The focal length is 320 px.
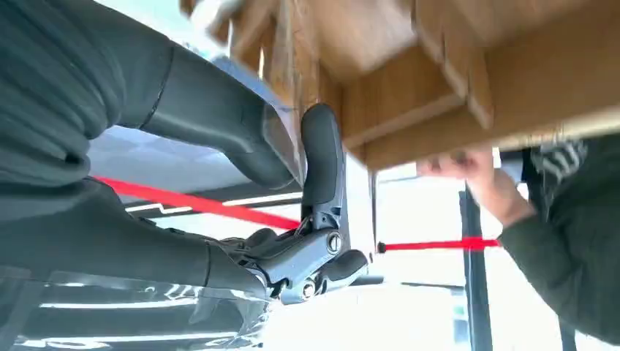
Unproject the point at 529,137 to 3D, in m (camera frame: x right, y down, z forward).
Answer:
(0.118, -0.021, 0.169)

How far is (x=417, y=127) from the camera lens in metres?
0.222

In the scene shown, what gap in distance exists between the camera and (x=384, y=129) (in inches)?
8.49

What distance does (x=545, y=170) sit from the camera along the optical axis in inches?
30.14

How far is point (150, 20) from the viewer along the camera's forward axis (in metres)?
0.238

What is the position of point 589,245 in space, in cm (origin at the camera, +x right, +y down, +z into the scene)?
(55.2, 13.4, 61.9)

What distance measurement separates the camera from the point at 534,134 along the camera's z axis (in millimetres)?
166

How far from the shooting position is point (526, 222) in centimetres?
67.1

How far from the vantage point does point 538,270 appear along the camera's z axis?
2.155 feet

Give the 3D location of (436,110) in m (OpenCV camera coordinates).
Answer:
(0.075, -0.040, 0.188)

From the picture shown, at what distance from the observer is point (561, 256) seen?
64.8cm

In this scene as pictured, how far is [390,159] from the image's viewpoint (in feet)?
0.767
